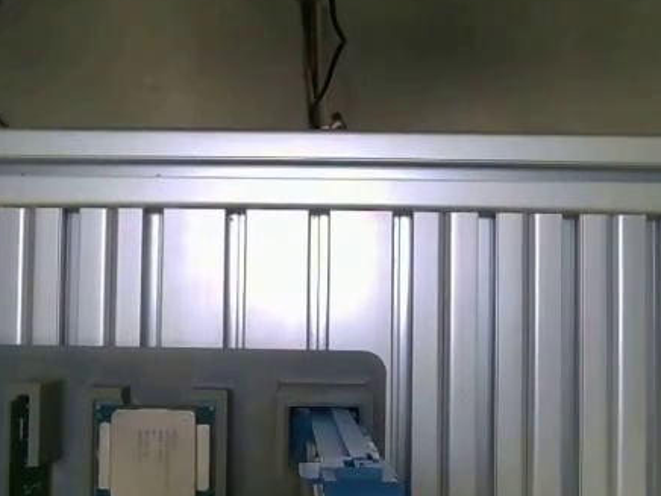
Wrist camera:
Question: The bare floor at column 510, row 50 or the surface at column 199, row 369: which one is nearer the camera?
Answer: The surface at column 199, row 369.

Question: Which has the lower depth value, the surface at column 654, row 199 or the surface at column 197, row 464?
Answer: The surface at column 197, row 464.

Question: From the camera, how far is the surface at column 516, row 317?
Answer: Around 11.0 in.

